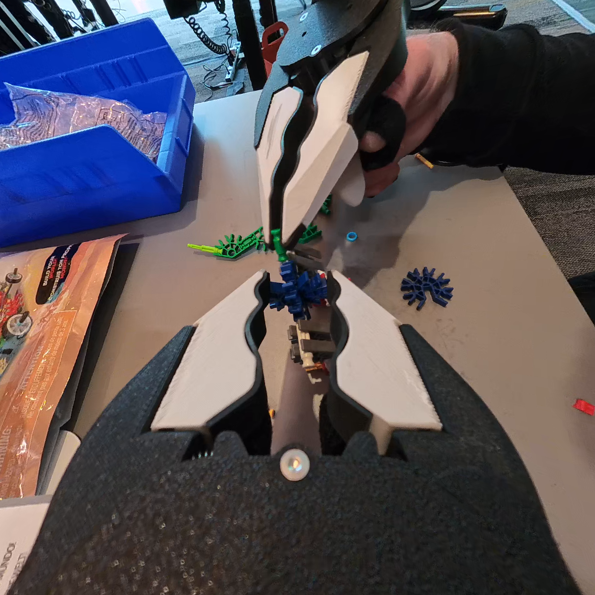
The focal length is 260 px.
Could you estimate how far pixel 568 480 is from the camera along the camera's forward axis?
144mm

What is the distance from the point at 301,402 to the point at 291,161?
0.160 m

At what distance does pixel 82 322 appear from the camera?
0.224 metres

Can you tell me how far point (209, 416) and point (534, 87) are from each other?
304mm

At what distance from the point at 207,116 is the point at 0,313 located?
347 millimetres

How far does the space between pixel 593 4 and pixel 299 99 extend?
2947 millimetres

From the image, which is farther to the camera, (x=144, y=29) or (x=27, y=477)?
(x=144, y=29)

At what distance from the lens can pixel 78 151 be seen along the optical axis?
0.217 m

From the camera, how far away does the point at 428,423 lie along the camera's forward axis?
62 millimetres

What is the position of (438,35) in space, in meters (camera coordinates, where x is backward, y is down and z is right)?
(-0.175, -0.177, 0.096)

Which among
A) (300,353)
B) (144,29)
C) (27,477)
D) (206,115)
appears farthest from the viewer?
(206,115)

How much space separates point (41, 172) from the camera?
232mm

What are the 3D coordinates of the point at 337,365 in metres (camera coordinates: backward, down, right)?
(-0.077, 0.021, 0.012)

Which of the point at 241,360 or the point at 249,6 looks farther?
the point at 249,6

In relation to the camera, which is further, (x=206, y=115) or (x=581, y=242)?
(x=581, y=242)

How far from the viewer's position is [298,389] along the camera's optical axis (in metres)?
0.191

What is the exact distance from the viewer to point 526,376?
17.1cm

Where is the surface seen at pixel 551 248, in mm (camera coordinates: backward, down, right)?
(-963, -185, 962)

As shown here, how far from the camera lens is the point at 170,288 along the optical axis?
25.2cm

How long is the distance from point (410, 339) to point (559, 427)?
0.512ft

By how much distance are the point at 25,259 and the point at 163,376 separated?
1.069 feet

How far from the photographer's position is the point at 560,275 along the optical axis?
197 mm

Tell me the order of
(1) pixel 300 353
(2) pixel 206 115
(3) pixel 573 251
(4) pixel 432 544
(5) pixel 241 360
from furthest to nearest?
(3) pixel 573 251
(2) pixel 206 115
(1) pixel 300 353
(5) pixel 241 360
(4) pixel 432 544
